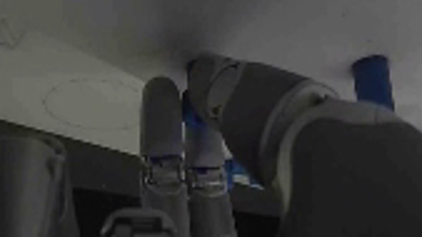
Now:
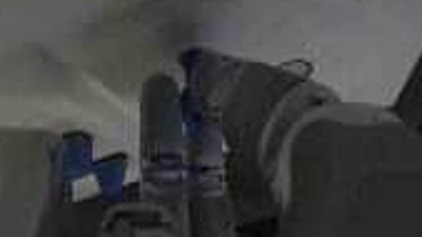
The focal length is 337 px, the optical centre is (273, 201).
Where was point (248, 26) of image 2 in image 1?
out of view
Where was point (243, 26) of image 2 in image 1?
out of view
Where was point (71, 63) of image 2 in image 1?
out of view
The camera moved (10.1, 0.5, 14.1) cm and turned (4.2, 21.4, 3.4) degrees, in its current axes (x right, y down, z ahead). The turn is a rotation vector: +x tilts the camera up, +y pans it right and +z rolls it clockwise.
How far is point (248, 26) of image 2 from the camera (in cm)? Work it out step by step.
Same point in image 1: out of view, so can't triangulate
Depth by eye ≈ 12.2 cm
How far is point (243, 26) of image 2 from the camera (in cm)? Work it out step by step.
Same point in image 1: out of view, so can't triangulate
Depth by eye ≈ 12.1 cm
